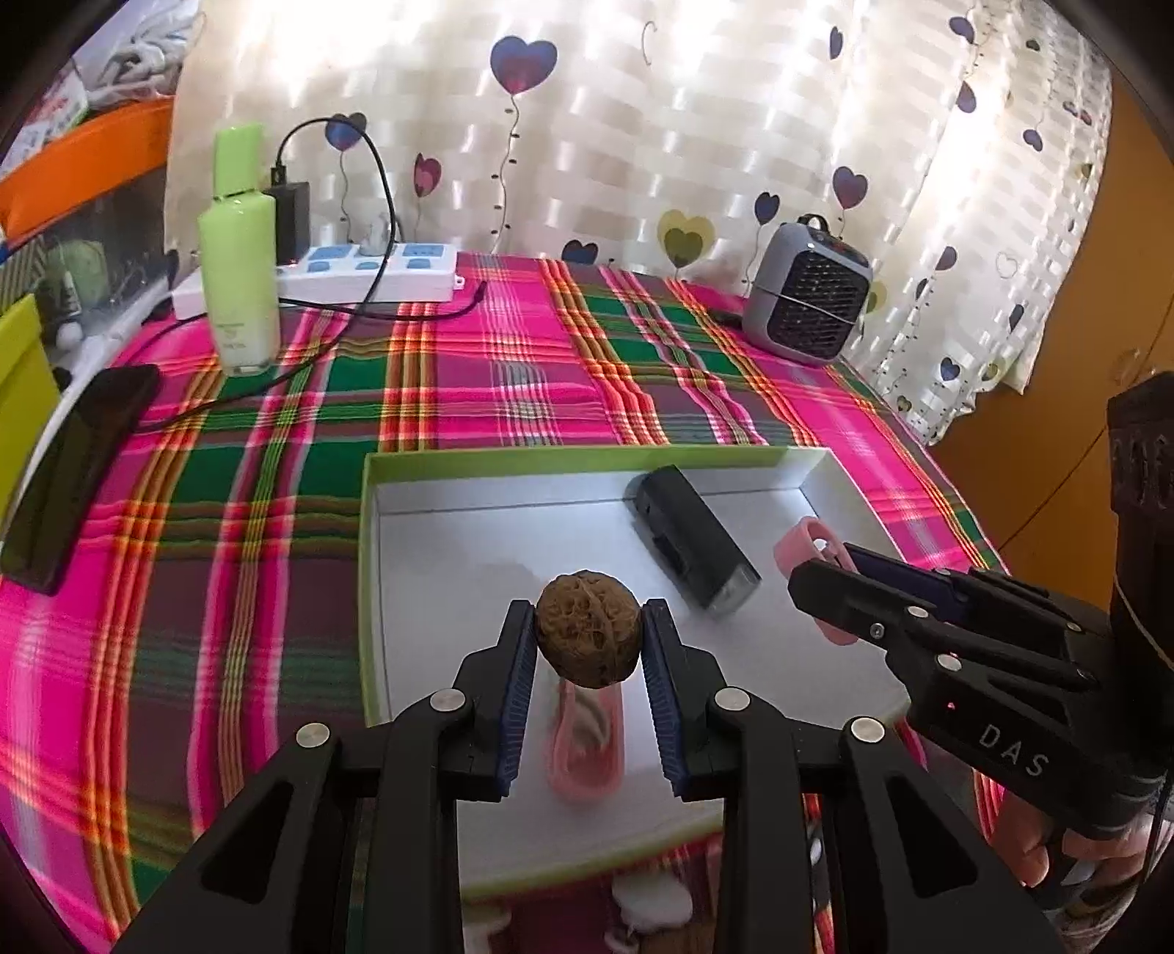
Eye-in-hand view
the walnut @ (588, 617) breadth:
2.5 centimetres
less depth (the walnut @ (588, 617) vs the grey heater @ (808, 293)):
the walnut
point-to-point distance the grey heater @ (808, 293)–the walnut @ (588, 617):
37.7 centimetres
